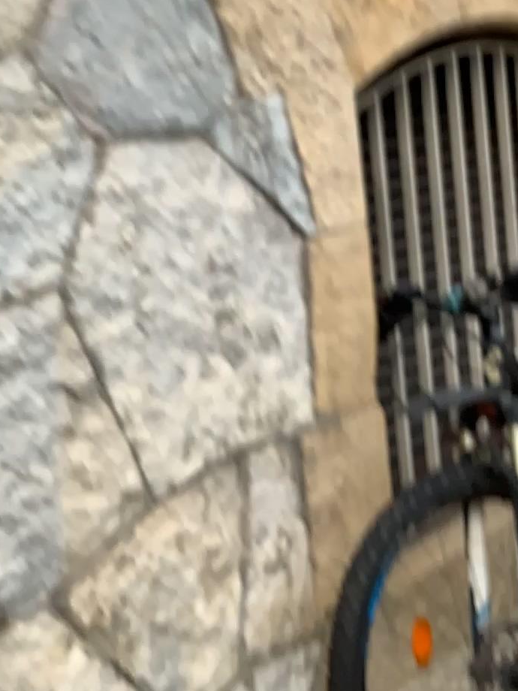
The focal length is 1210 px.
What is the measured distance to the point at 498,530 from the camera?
2.42 m

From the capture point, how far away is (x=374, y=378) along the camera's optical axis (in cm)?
230

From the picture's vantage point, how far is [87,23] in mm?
1781

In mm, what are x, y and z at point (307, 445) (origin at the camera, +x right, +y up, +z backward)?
(88, -181, -2237)

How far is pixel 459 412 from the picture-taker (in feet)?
8.21

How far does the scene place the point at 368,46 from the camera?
7.65ft

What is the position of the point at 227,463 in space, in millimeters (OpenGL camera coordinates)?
(-52, -196, -2078)

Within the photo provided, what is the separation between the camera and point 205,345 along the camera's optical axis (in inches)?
79.5

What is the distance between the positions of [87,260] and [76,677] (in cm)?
61

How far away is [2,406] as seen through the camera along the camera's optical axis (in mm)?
1707

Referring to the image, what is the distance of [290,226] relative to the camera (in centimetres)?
216

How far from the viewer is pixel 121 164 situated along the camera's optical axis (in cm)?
186

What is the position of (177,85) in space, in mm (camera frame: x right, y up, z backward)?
(-133, 422, -1937)
